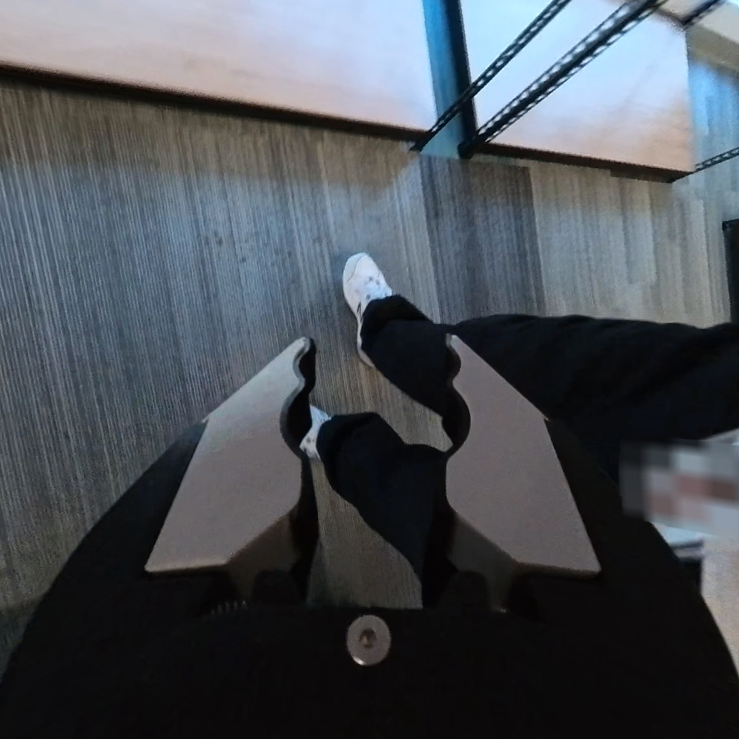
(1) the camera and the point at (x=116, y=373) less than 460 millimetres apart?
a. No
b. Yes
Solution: a
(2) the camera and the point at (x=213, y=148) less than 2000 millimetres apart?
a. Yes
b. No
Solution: a
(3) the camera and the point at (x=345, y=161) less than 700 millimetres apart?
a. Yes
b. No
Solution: b
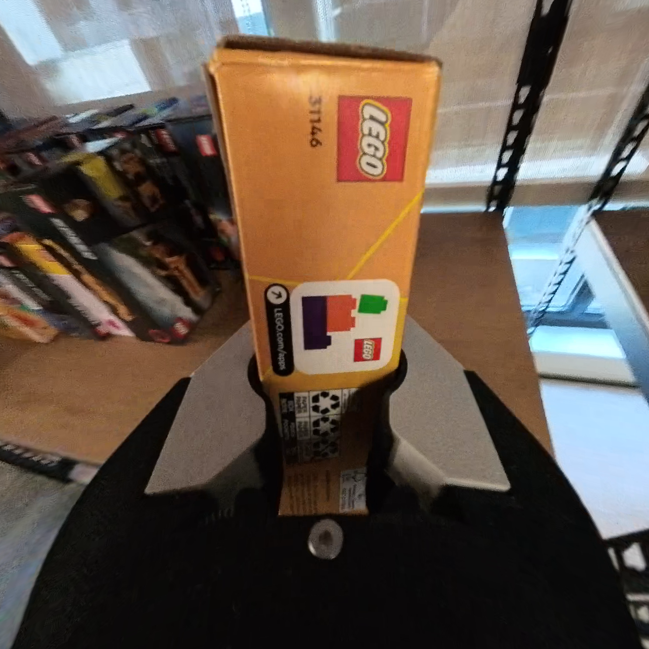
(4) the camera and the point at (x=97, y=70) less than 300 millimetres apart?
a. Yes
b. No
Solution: b
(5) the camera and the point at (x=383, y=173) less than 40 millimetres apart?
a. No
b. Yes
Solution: a
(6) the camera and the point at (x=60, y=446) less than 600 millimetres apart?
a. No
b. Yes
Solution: b
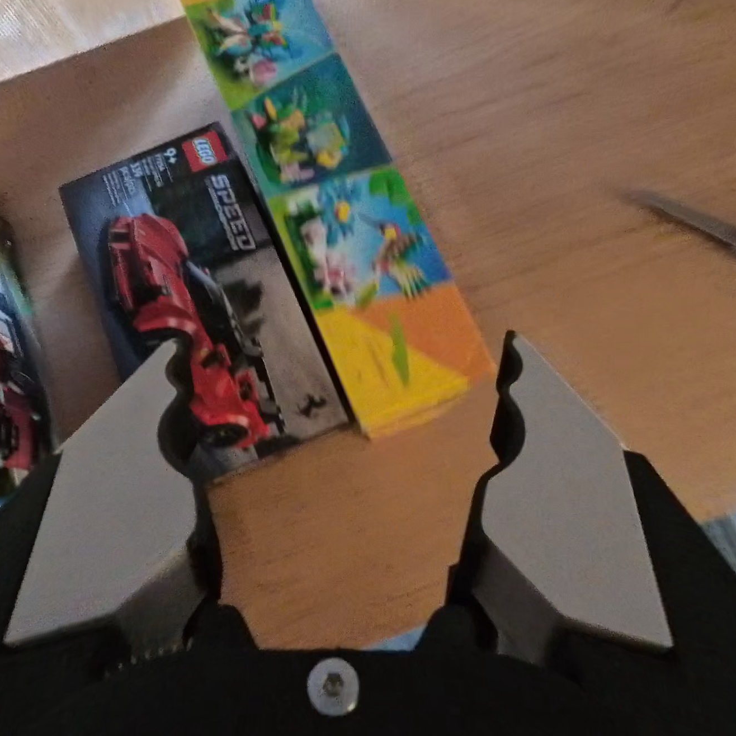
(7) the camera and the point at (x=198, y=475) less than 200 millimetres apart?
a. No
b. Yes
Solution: a
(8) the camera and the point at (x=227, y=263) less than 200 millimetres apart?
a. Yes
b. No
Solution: b
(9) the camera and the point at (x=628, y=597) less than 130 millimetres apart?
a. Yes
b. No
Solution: a
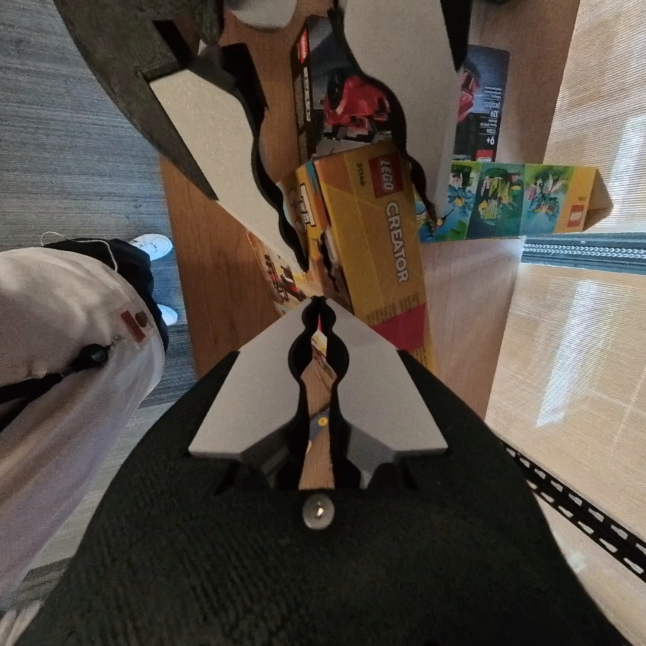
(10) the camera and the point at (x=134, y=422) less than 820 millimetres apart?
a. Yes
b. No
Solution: b
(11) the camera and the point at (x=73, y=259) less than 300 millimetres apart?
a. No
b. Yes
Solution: a
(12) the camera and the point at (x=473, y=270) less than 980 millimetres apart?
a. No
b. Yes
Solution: b
